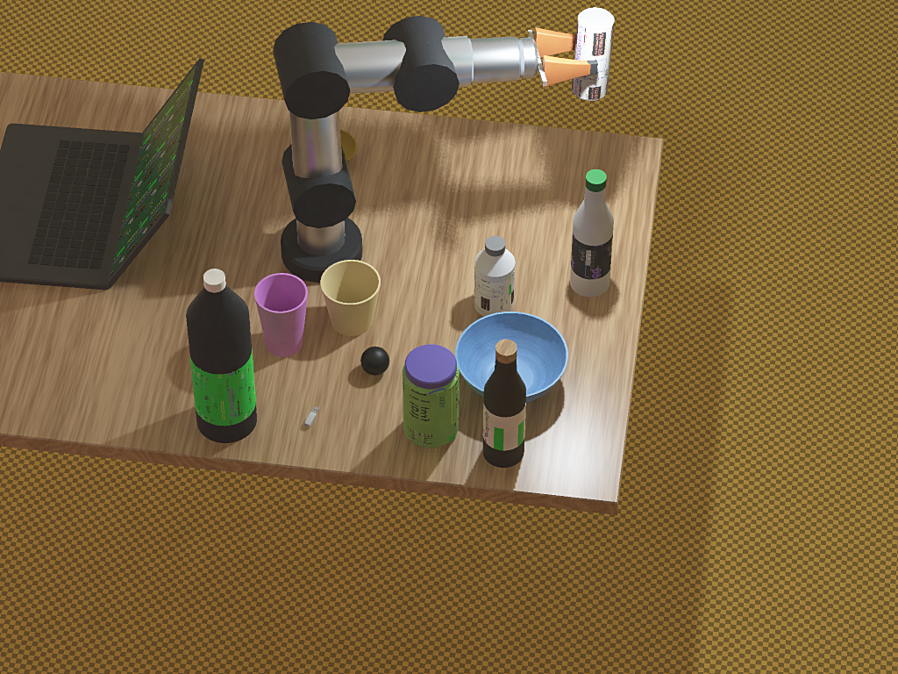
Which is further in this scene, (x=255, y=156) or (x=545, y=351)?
(x=255, y=156)

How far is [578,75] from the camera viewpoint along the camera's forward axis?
4.171m

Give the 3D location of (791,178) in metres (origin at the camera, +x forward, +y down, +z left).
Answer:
(5.515, -0.303, -0.655)

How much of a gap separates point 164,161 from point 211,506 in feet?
2.827

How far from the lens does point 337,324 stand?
14.050 ft

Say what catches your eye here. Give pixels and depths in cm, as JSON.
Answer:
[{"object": "bottle", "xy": [221, 362], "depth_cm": 402.7}]

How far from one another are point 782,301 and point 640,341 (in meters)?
0.284

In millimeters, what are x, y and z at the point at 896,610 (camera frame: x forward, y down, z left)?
(4860, 461, -755)

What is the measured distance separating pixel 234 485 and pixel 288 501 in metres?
0.101

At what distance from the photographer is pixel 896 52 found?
574.3 cm

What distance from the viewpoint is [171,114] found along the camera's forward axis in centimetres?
443.0

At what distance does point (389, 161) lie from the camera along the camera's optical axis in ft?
14.877

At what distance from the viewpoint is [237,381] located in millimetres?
4069

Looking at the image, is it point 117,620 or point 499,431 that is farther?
point 117,620

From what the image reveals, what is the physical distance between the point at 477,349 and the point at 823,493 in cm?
101.3

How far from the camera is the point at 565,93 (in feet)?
18.582

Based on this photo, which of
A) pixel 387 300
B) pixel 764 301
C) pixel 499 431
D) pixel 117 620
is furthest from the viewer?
pixel 764 301

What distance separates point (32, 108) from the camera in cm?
460.8
